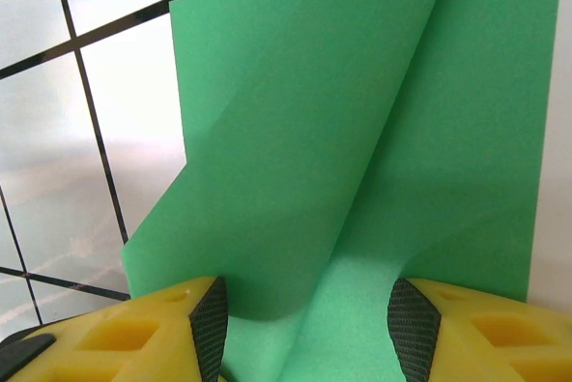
In gripper coordinates, the vertical delta from the gripper's pointing axis to the green paper at (253, 212) is 2 centimetres up.
From where the picture was taken, the green paper at (253, 212) is about 8 centimetres away.
In the photo, the green paper at (253, 212) is found to the left of the gripper.
